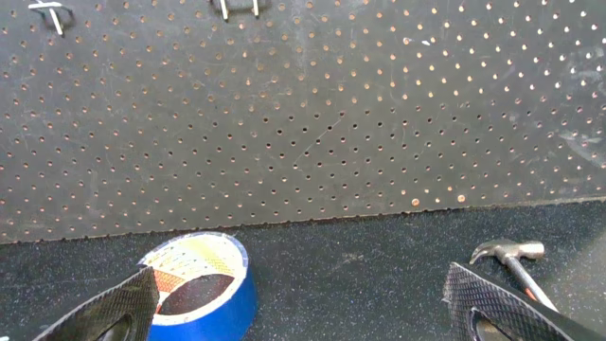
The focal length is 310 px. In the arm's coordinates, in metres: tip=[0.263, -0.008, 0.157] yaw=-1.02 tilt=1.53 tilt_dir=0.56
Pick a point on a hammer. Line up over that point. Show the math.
Hammer: pixel (512, 260)
Spot straight below the gripper: below the picture
Gap right in the picture ≈ 0.173 m
Gap up in the picture ≈ 0.127 m
Picture right, in the arm's axes = (cos(yaw), sin(yaw)) = (cos(-1.02), sin(-1.02)) = (0.523, -0.852)
Picture up, in the arm's axes = (-sin(yaw), cos(yaw)) = (0.852, 0.523)
Move = gap right × picture right + gap up × picture up = 0.173 × (0.523, -0.852) + 0.127 × (0.852, 0.523) = (0.199, -0.081) m
Target = tip + move = (0.263, -0.008) + (0.199, -0.081) = (0.462, -0.089) m
Distance to move = √(0.199² + (-0.081)²) = 0.215 m
Lined up before moving (within 0.02 m)? 0.215 ≥ 0.02, so no
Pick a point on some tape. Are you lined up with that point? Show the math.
Tape: pixel (194, 283)
Spot straight below the gripper: below the picture
Gap right in the picture ≈ -0.114 m
Gap up in the picture ≈ 0.124 m
Picture right, in the arm's axes = (cos(yaw), sin(yaw)) = (cos(-1.02), sin(-1.02)) = (0.523, -0.852)
Picture up, in the arm's axes = (-sin(yaw), cos(yaw)) = (0.852, 0.523)
Move = gap right × picture right + gap up × picture up = -0.114 × (0.523, -0.852) + 0.124 × (0.852, 0.523) = (0.046, 0.162) m
Target = tip + move = (0.263, -0.008) + (0.046, 0.162) = (0.309, 0.154) m
Distance to move = √(0.046² + 0.162²) = 0.168 m
Lined up (within 0.02 m)? 0.168 ≥ 0.02, so no
